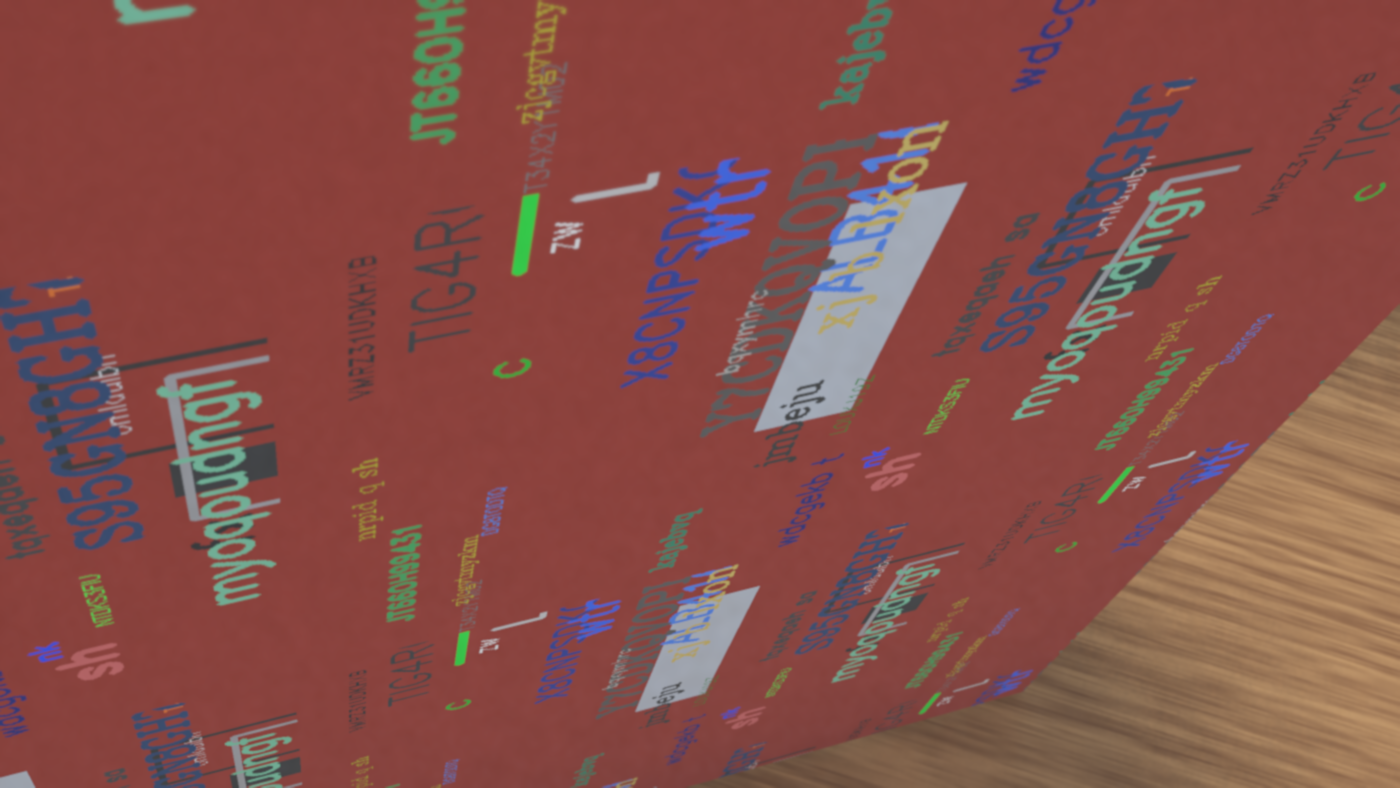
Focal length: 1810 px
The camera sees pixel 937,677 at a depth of 33 centimeters.
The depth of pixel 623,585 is 23 centimeters.
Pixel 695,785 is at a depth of 34 centimeters.
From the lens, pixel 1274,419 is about 26 centimeters away.
